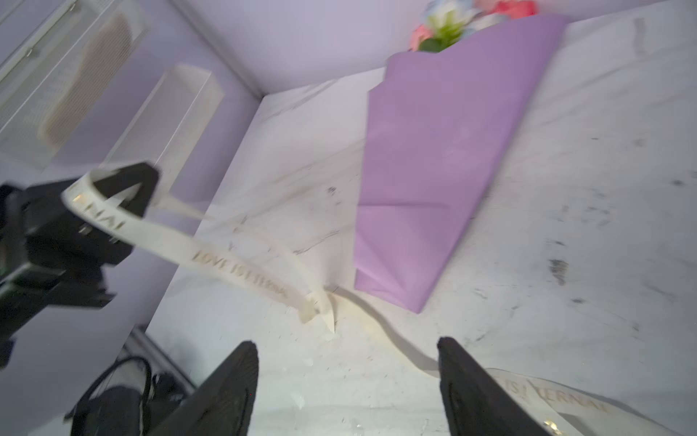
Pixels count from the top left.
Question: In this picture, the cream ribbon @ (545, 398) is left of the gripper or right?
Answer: Right.

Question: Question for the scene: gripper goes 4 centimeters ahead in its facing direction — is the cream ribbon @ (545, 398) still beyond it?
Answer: Yes.

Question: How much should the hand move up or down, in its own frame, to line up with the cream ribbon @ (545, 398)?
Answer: 17.1 centimeters down.

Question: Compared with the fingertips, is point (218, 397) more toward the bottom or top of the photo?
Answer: Bottom.

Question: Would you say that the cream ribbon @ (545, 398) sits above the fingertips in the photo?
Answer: No.

